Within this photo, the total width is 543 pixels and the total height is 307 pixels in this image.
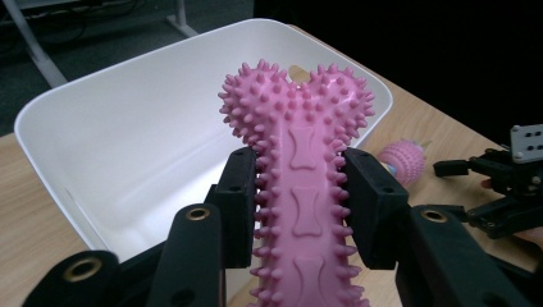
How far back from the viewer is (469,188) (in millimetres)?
390

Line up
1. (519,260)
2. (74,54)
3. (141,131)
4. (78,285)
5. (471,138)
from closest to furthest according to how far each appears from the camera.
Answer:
(78,285)
(141,131)
(519,260)
(471,138)
(74,54)

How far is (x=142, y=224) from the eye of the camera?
0.293m

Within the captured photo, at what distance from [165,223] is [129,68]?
160 mm

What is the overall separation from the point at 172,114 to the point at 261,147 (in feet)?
0.750

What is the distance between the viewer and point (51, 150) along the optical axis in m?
0.207

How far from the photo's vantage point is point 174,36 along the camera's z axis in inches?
66.18

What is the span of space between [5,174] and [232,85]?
349 mm

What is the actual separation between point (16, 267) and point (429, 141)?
0.534 meters

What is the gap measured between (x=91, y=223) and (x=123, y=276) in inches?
8.40

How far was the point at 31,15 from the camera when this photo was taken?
1.542 m

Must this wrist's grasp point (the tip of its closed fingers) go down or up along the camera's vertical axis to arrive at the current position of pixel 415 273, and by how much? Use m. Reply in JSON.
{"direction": "down", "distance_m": 0.021}

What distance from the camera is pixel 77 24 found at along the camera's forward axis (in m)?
1.595

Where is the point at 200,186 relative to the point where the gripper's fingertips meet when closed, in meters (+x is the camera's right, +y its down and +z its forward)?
(-0.093, 0.031, 0.214)

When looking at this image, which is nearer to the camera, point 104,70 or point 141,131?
point 104,70

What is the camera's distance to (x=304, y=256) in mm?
75

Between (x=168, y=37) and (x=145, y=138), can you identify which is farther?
(x=168, y=37)

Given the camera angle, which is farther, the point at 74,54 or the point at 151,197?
the point at 74,54

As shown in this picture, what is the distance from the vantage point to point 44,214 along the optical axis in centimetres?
28.7

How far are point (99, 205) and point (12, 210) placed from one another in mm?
102

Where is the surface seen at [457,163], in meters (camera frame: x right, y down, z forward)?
(0.248, 0.012, 0.368)

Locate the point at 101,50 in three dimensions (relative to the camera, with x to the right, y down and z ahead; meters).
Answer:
(-0.918, -0.559, 1.490)

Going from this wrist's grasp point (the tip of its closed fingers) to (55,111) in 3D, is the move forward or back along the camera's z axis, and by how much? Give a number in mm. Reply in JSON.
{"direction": "forward", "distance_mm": 89}

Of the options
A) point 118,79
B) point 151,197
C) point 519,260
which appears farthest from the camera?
point 519,260

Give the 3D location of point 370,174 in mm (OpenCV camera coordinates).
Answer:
(29, 6, 82)

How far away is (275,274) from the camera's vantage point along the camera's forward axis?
71 mm

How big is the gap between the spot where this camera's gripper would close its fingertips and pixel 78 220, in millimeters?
132
